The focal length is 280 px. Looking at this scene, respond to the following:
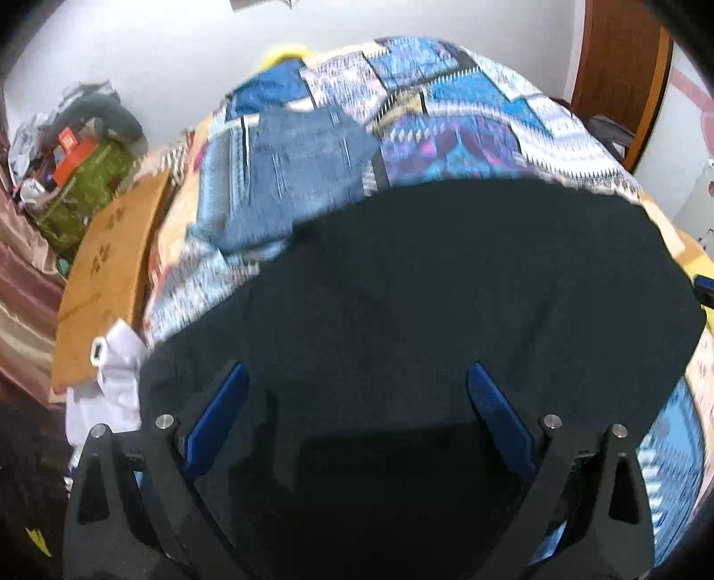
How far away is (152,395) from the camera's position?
0.611ft

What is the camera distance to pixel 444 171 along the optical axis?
232mm

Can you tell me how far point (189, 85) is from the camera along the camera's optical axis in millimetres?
901

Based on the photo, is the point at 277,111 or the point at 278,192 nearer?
the point at 278,192

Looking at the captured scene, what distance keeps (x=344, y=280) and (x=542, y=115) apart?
20.57 inches

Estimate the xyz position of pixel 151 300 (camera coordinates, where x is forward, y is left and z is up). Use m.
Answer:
(0.367, 0.347, -0.021)

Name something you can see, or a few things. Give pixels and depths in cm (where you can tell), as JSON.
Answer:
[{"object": "cardboard box", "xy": [107, 277]}, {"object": "blue patterned cover", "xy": [469, 134], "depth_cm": 26.3}]

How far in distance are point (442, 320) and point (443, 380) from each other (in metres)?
0.030

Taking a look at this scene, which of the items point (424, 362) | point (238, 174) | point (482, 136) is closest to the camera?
point (424, 362)

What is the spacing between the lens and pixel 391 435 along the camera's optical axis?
11.0 centimetres

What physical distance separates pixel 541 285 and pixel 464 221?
0.209 ft

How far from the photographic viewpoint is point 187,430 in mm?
61

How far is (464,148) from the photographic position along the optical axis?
0.836ft

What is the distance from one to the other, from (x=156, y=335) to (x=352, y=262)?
253 millimetres

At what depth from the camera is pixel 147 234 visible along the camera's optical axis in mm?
400

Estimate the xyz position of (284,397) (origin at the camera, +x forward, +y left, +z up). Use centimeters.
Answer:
(14.0, 4.0, -6.1)

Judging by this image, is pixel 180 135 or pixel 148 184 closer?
pixel 148 184

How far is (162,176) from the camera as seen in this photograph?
506 mm
